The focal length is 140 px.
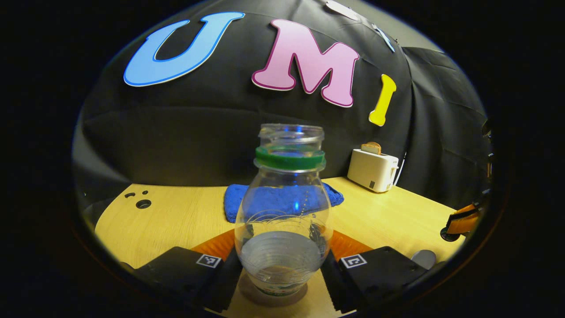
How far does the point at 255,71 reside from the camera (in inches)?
10.56

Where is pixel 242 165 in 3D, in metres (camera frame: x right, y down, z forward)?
(-0.106, 0.013, 0.369)

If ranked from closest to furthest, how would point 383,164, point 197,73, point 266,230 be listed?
point 266,230
point 197,73
point 383,164

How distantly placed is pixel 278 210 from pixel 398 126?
70.5 centimetres

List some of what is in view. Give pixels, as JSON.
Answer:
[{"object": "worktop", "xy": [176, 216]}, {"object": "water bottle", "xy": [284, 212]}]

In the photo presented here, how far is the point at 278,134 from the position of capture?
0.271 ft

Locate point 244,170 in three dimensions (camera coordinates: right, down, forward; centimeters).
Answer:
(-10.2, 3.0, 37.8)

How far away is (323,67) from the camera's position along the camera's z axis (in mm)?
298

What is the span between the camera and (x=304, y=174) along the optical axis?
84mm

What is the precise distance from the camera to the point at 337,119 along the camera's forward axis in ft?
1.306

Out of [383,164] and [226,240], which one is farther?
[383,164]

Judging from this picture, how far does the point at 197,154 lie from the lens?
30.8cm

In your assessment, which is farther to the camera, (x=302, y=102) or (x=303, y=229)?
(x=302, y=102)

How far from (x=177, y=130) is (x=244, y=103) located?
177mm

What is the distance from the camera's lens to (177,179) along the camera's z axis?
1.018 ft

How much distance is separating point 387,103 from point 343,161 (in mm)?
352

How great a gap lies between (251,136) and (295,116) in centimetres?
13.0

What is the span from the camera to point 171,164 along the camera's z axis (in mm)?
283
